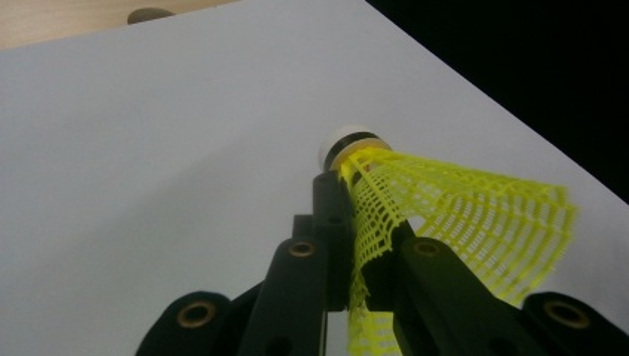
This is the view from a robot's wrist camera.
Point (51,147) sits 18.4 centimeters from the camera.
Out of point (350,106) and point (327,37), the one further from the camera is point (327,37).
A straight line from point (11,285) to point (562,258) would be 37.5 centimeters long.
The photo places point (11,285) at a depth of 14.5 centimeters.
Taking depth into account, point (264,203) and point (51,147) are 12.7 centimeters apart.
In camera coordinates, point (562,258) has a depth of 27.5 centimeters.
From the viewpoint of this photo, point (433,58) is 39.2 centimeters away.
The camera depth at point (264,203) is 21.0 centimeters.
